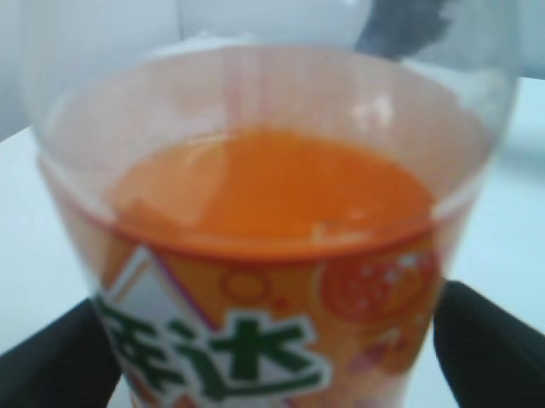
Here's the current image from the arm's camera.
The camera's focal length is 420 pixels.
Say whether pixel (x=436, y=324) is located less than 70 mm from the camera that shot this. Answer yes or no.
No.
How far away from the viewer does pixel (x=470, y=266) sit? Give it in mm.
233 mm.
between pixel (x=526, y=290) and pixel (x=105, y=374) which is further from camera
Pixel (x=526, y=290).
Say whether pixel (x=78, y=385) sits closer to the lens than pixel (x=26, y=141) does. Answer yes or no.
Yes.
